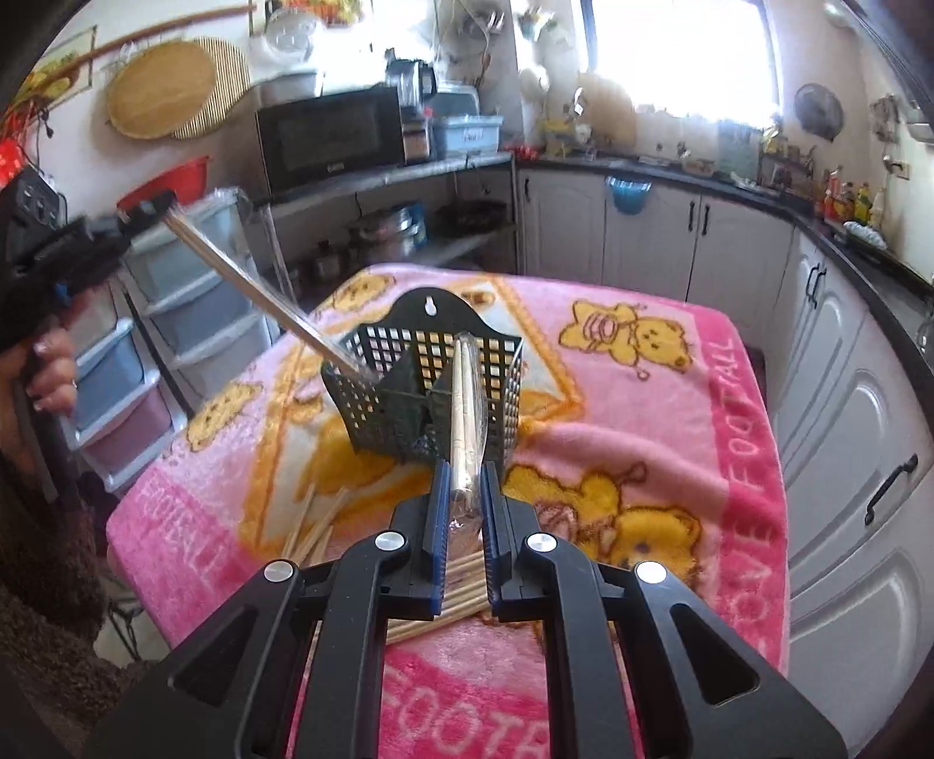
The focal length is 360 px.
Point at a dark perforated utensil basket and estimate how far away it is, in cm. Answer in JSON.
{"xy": [400, 417], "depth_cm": 32.7}
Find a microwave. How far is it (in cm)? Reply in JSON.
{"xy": [286, 138], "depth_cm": 66.7}
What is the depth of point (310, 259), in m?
1.14
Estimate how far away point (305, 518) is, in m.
0.32
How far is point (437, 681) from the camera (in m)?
0.19
